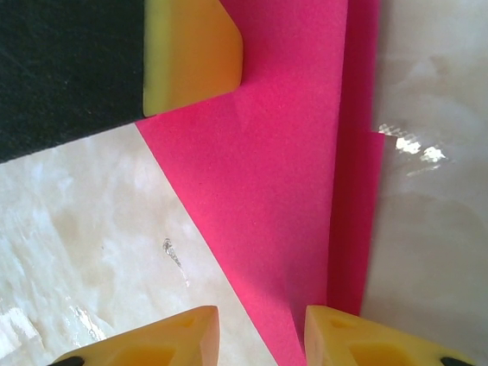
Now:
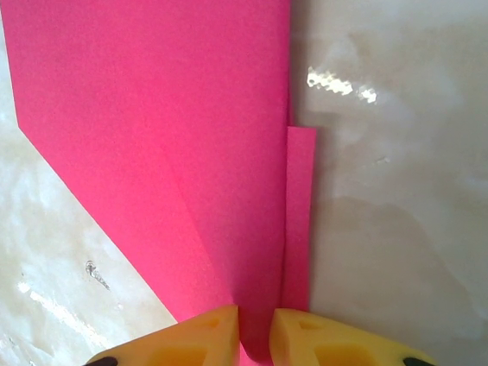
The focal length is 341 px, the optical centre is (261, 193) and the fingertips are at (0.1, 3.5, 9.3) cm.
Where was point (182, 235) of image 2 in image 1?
[256, 222]
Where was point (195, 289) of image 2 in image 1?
[260, 271]
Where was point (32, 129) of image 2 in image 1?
[145, 124]
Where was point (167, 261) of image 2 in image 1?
[241, 242]
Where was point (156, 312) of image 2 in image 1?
[221, 290]
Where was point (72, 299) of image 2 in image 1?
[143, 274]
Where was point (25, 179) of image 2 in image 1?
[124, 164]
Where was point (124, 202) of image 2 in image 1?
[212, 188]
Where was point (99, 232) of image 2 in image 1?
[182, 213]
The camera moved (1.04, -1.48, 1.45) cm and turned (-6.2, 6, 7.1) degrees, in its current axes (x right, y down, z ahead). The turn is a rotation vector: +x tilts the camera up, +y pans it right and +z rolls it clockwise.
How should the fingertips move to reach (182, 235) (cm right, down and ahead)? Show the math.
Match in image 1: (256, 222)
Lens distortion: small
Without the rotation = (256, 222) rotated by (6.2, -6, -7.1) degrees = (222, 188)
Disparity in y = 188 - 235 = -47 px
Pixels from centre = 188 - 193 = -5 px
Depth = (focal length * move down - pixels from centre * move ahead) / disparity = (341 * (-1.48) - (-5) * 1.45) / (-47) = (-504.68 - (-7.25)) / (-47) = -497.43 / (-47) = 10.6 cm
Right of the camera = (x - centre x) * depth / focal length = (182 - 261) * 10.6 / 341 = -2.5 cm
Down from the camera = (y - centre y) * depth / focal length = (235 - 193) * 10.6 / 341 = 1.3 cm
Offset = (right, down, depth) - fingertips = (-2.5, 1.3, 10.6) - (0.1, 3.5, 9.3) = (-2.6, -2.2, 1.3) cm
Would the fingertips close on that exact spot? no
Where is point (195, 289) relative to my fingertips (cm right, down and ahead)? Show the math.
Match in image 1: (260, 271)
Lens distortion: small
Without the rotation = (260, 271) rotated by (6.2, -6, -7.1) degrees = (232, 235)
Disparity in y = 235 - 289 = -54 px
Pixels from centre = 235 - 193 = 42 px
Depth = (focal length * move down - pixels from centre * move ahead) / disparity = (341 * (-1.48) - 42 * 1.45) / (-54) = (-504.68 - 60.9) / (-54) = -565.58 / (-54) = 10.5 cm
Right of the camera = (x - centre x) * depth / focal length = (195 - 261) * 10.5 / 341 = -2.0 cm
Down from the camera = (y - centre y) * depth / focal length = (289 - 193) * 10.5 / 341 = 3.0 cm
Offset = (right, down, depth) - fingertips = (-2.0, 3.0, 10.5) - (0.1, 3.5, 9.3) = (-2.1, -0.5, 1.2) cm
Would the fingertips close on that exact spot? maybe
